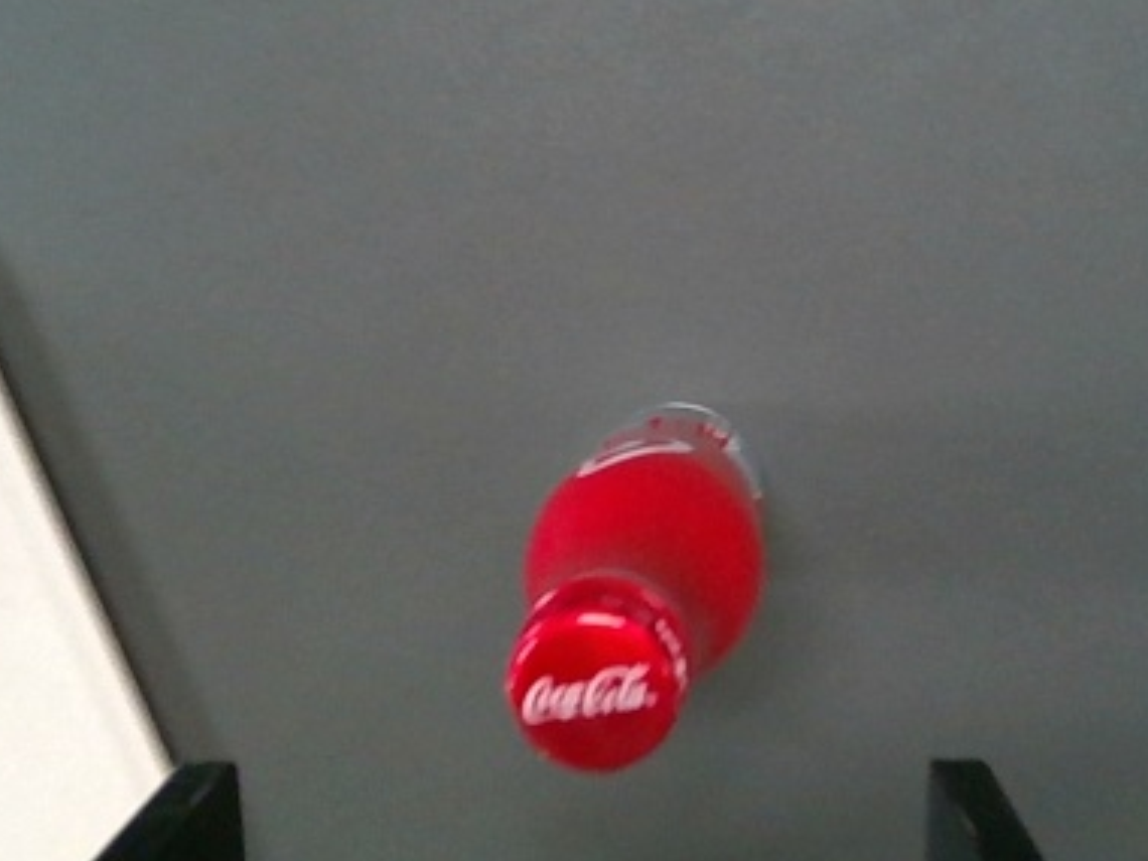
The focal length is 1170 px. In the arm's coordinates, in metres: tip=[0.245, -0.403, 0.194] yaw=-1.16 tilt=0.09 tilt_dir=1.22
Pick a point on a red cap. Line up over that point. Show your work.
Red cap: at (602, 669)
Going straight down, the gripper lands at: (592, 720)
Error right in the image ~ 0.002 m
Error up in the image ~ 0.008 m
Image right, in the arm's axes = (cos(yaw), sin(yaw)) = (cos(-1.16), sin(-1.16)) = (0.399, -0.917)
Image up, in the arm's axes = (-sin(yaw), cos(yaw)) = (0.917, 0.399)
Move = error right * image right + error up * image up = 0.002 * (0.399, -0.917) + 0.008 * (0.917, 0.399) = (0.008, 0.001) m
Target = tip + move = (0.245, -0.403) + (0.008, 0.001) = (0.253, -0.402) m
Length of the move = sqrt(0.008**2 + 0.001**2) = 0.008 m
Lined up before the move (within 0.02 m)? 0.008 < 0.02, so yes
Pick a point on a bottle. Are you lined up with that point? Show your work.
Bottle: at (648, 545)
Going straight down, the gripper lands at: (592, 720)
Error right in the image ~ 0.005 m
Error up in the image ~ 0.017 m
Image right, in the arm's axes = (cos(yaw), sin(yaw)) = (cos(-1.16), sin(-1.16)) = (0.399, -0.917)
Image up, in the arm's axes = (-sin(yaw), cos(yaw)) = (0.917, 0.399)
Move = error right * image right + error up * image up = 0.005 * (0.399, -0.917) + 0.017 * (0.917, 0.399) = (0.018, 0.002) m
Target = tip + move = (0.245, -0.403) + (0.018, 0.002) = (0.263, -0.401) m
Length of the move = sqrt(0.018**2 + 0.002**2) = 0.018 m
Lined up (within 0.02 m)? 0.018 < 0.02, so yes
